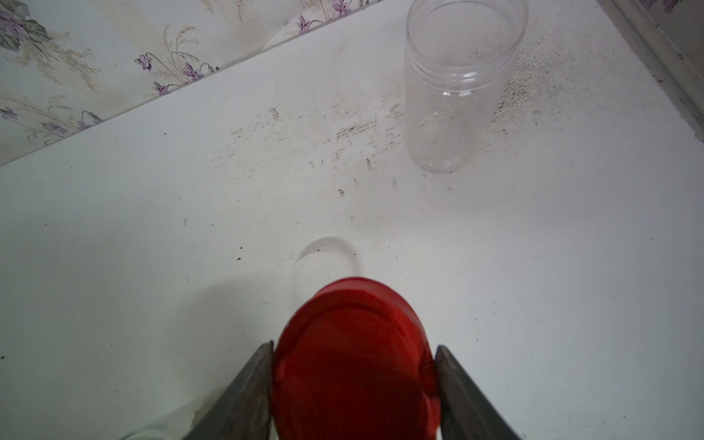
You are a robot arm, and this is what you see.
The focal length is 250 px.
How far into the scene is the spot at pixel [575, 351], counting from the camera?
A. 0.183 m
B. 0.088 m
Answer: A
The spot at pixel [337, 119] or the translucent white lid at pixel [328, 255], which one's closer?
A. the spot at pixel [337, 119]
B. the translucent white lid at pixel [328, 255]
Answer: B
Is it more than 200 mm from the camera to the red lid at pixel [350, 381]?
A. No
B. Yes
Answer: A
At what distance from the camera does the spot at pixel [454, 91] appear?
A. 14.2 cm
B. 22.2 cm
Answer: A
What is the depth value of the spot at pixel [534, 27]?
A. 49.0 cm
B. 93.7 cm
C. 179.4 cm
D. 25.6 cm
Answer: D
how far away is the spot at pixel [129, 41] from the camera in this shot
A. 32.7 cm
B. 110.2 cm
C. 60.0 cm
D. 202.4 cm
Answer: A
